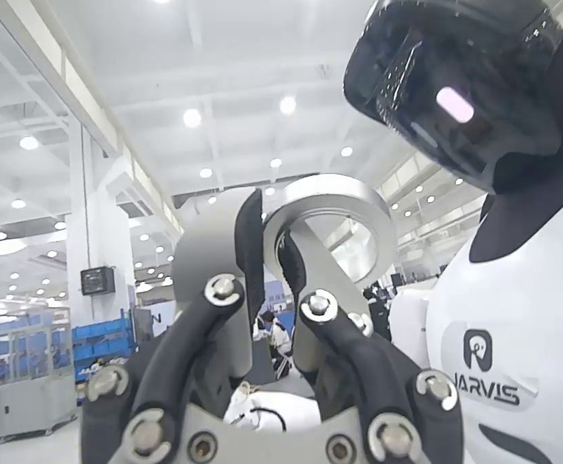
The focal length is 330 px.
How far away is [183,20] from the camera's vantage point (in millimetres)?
4616

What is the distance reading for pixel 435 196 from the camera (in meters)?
9.660

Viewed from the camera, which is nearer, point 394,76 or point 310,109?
point 394,76

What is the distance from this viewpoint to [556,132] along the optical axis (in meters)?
0.268

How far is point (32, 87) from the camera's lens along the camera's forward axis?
192.83 inches

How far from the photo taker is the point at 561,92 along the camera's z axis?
0.261 m

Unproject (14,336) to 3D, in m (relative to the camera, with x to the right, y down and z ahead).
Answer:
(-4.451, 1.754, 5.168)

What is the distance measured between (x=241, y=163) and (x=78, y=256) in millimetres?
4350

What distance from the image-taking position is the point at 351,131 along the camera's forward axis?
816.5 cm

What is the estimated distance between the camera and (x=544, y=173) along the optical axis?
289 millimetres

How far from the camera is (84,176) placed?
6233mm

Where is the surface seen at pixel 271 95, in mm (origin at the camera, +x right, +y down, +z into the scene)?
(-189, -2747, 6460)

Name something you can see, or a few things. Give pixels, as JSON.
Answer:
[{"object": "ring", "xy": [352, 211]}]

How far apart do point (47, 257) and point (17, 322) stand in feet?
10.916

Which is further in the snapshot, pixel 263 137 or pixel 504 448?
pixel 263 137

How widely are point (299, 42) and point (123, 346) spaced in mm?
6279

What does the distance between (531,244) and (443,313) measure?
104 millimetres

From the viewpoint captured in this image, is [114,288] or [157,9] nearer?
[157,9]
